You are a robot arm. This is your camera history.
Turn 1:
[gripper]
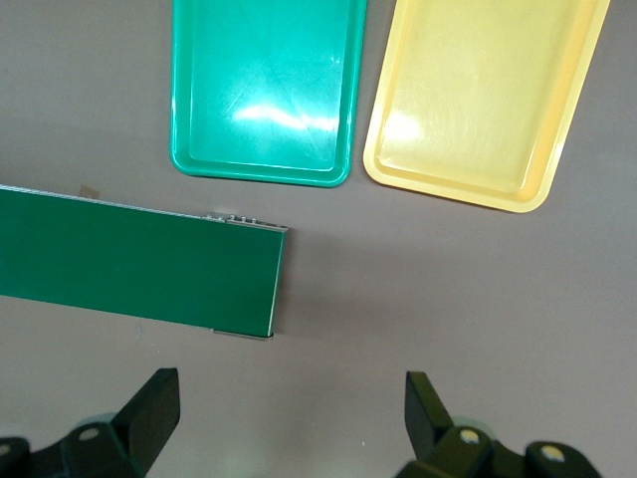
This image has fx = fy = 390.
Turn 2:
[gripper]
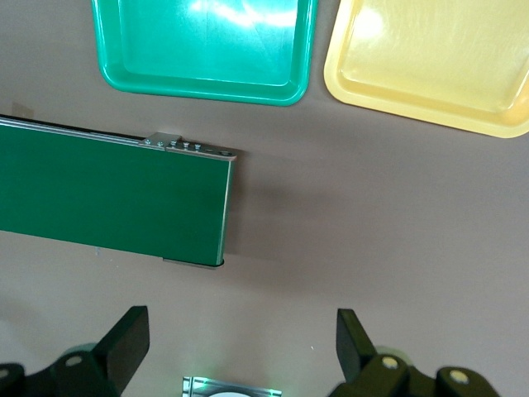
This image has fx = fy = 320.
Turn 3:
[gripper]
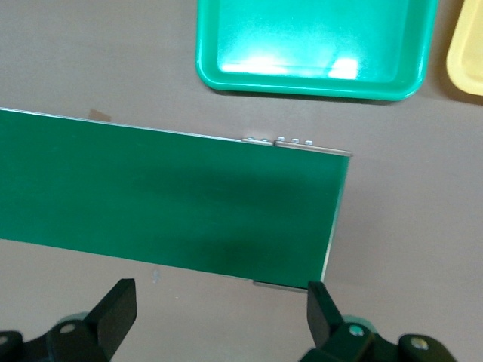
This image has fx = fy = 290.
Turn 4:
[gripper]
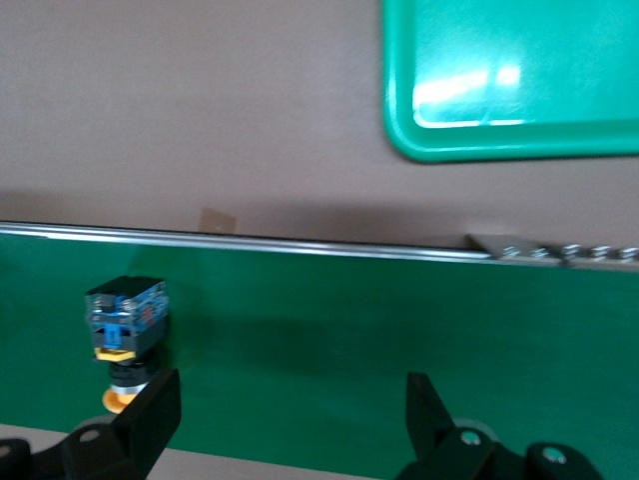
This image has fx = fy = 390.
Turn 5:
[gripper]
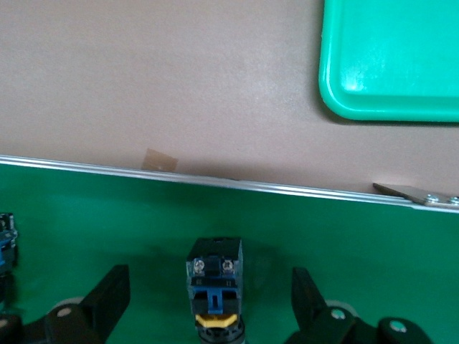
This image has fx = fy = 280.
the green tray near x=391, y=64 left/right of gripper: right
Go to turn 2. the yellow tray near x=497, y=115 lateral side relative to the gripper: right
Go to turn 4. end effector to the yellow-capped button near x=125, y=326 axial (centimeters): 5.0
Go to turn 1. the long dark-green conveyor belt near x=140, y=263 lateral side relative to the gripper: left
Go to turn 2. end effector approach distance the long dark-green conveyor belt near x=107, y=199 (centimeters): 24.6
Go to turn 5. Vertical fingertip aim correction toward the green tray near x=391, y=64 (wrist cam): up
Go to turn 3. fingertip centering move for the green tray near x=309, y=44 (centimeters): right 9.0, then up 19.8
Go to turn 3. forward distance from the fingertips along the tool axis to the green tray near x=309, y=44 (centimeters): 19.8
